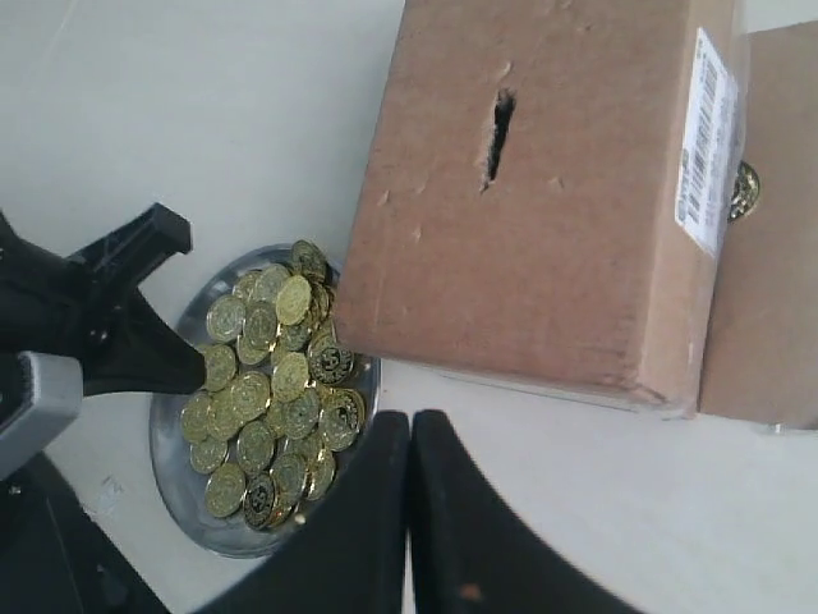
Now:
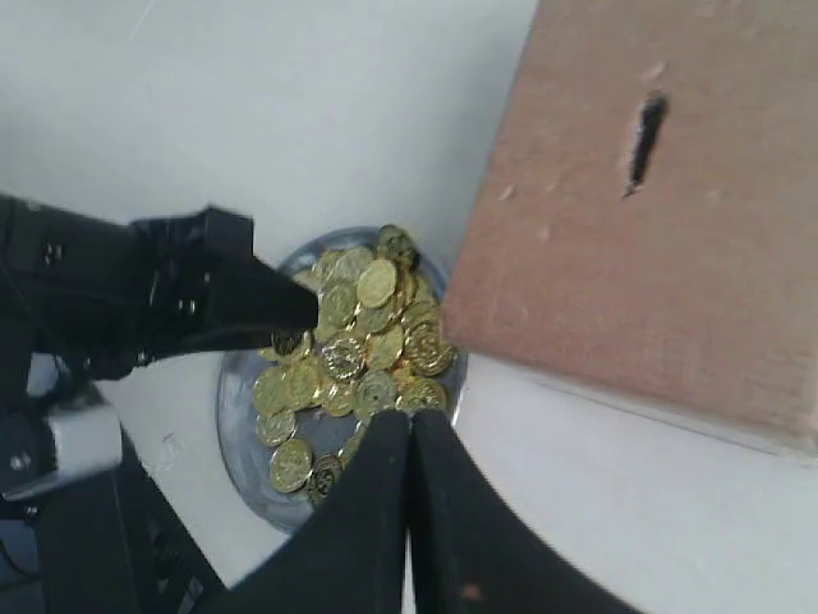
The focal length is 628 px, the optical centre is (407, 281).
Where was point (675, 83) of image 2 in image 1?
[520, 81]
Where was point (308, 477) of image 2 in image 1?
[243, 498]
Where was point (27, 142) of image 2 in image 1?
out of view
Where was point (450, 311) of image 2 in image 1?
[340, 318]
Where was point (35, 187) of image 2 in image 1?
out of view
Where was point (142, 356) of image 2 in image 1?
moved
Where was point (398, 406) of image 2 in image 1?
[321, 418]
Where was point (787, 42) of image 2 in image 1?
[609, 36]
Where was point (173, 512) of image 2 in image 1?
[116, 552]
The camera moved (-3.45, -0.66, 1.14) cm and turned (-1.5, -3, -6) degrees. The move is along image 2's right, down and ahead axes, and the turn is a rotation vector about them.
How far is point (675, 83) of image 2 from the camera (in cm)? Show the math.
In image 1: (520, 81)
Lens distortion: small
Corrected for the turn = (520, 81) rotated by (1.5, 3, 6) degrees = (577, 75)
Disparity in x = 577 - 675 = -98 px
Pixels from centre = 577 - 407 = 170 px
Depth = (focal length * move right - pixels from centre * move ahead) / disparity = (628 * (-3.45) - 170 * 1.14) / (-98) = (-2166.6 - 193.8) / (-98) = -2360.4 / (-98) = 24.1 cm
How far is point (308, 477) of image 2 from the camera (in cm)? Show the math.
In image 1: (243, 498)
Lens distortion: small
Corrected for the turn = (243, 498) rotated by (1.5, 3, 6) degrees = (258, 461)
Disparity in x = 258 - 308 = -50 px
Pixels from centre = 258 - 407 = -149 px
Depth = (focal length * move right - pixels from centre * move ahead) / disparity = (628 * (-3.45) - (-149) * 1.14) / (-50) = (-2166.6 - (-169.86)) / (-50) = -1996.74 / (-50) = 39.9 cm
